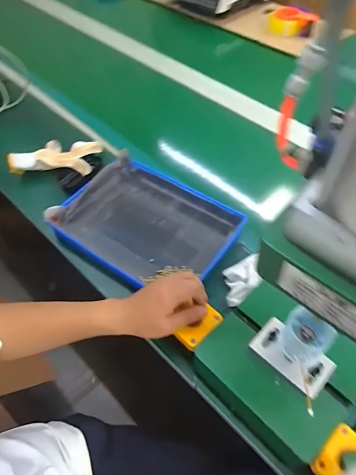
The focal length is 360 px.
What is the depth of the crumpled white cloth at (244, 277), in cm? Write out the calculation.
Edge pixels: (258, 253), (228, 307)
Real size ≈ 10.8 cm
Size in pixels = √((258 − 228)² + (307 − 253)²) = 62 px
Depth = focal length × real size / size in pixels = 360 × 10.8 / 62 = 62.7 cm
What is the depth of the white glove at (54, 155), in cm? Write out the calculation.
Edge pixels: (7, 162), (90, 165)
Real size ≈ 19.0 cm
Size in pixels = √((90 − 7)² + (165 − 162)²) = 83 px
Depth = focal length × real size / size in pixels = 360 × 19.0 / 83 = 82.4 cm
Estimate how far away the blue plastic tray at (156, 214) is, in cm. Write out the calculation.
Edge pixels: (73, 194), (215, 265)
Real size ≈ 30.8 cm
Size in pixels = √((215 − 73)² + (265 − 194)²) = 159 px
Depth = focal length × real size / size in pixels = 360 × 30.8 / 159 = 69.7 cm
